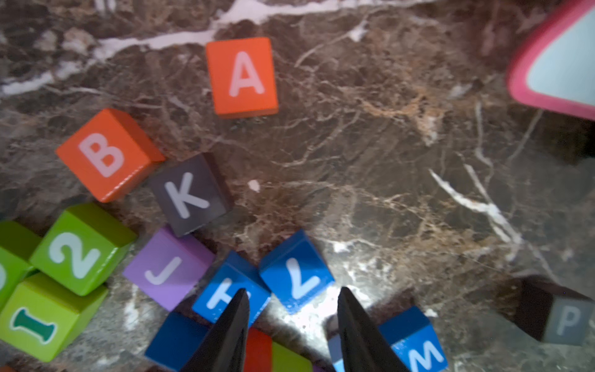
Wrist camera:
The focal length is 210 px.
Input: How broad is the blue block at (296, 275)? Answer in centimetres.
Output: I'd estimate 3.0 centimeters.
